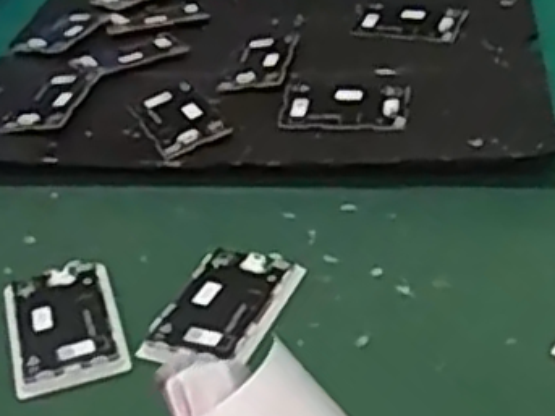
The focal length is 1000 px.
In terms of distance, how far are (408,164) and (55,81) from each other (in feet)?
0.976

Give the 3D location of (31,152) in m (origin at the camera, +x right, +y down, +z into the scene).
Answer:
(-0.180, -0.040, 0.734)

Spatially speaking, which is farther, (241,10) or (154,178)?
(241,10)

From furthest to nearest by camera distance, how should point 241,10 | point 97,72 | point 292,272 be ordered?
point 241,10 → point 97,72 → point 292,272

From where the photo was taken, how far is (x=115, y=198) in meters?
0.701

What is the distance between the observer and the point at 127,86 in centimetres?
79.1

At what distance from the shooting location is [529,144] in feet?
2.249

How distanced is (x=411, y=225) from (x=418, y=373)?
121 mm

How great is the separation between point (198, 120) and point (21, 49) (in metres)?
0.201

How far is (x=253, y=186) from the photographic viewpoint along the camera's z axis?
27.51 inches

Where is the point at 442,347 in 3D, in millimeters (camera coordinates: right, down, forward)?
(94, 79, 573)

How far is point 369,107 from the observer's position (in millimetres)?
733

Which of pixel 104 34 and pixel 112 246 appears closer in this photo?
pixel 112 246

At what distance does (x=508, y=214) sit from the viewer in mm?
642

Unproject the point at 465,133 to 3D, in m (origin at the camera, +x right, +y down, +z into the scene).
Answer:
(0.132, -0.052, 0.705)

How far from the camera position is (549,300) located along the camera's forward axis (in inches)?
23.22

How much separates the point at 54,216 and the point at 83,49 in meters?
0.206

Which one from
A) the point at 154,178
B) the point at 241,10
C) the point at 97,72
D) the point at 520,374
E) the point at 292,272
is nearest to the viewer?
the point at 520,374

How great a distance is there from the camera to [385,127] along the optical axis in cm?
72.0

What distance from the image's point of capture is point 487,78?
0.756m

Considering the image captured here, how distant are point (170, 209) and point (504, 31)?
1.054 ft

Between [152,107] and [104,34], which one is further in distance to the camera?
[104,34]

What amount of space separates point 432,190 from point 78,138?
26.4cm
